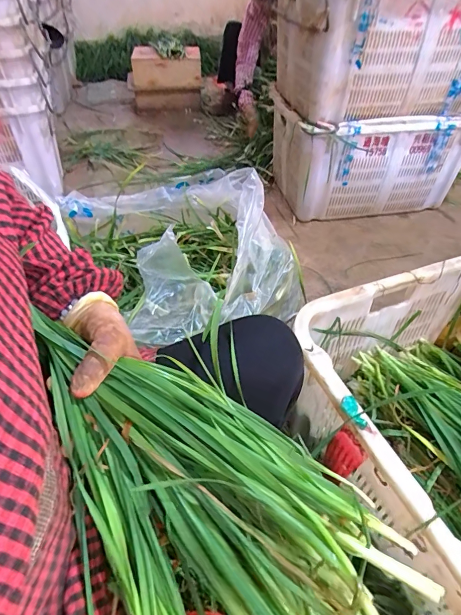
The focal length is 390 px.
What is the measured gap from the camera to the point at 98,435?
31.5cm

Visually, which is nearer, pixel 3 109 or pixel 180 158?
pixel 3 109

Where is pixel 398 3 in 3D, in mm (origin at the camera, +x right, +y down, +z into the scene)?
(469, -849, 1082)

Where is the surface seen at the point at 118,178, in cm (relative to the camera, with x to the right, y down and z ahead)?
(-51.1, -58.9, 177.2)

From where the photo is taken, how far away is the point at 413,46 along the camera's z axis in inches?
45.18

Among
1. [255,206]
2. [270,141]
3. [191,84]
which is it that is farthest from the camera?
[191,84]

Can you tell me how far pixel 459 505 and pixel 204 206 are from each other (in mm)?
680

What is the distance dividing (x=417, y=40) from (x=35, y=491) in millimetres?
1425

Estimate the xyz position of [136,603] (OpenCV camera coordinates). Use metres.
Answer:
(-0.063, 0.198, 0.260)

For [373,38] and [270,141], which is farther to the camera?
[270,141]

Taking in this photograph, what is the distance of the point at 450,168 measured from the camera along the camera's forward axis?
145.6 centimetres

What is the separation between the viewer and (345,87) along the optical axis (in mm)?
1183

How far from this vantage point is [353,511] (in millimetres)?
321

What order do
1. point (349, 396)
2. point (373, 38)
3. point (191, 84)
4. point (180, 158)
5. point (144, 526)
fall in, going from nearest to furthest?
point (144, 526)
point (349, 396)
point (373, 38)
point (180, 158)
point (191, 84)

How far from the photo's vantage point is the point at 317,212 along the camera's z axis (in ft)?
4.955

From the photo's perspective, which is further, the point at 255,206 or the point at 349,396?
the point at 255,206

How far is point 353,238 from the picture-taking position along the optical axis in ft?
4.725

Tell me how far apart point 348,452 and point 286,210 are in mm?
1217

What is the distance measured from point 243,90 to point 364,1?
1.071 meters

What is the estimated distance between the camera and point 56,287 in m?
0.382

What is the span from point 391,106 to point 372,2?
1.050 feet

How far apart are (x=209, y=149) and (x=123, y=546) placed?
6.997 feet

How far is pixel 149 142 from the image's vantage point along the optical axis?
6.721 ft
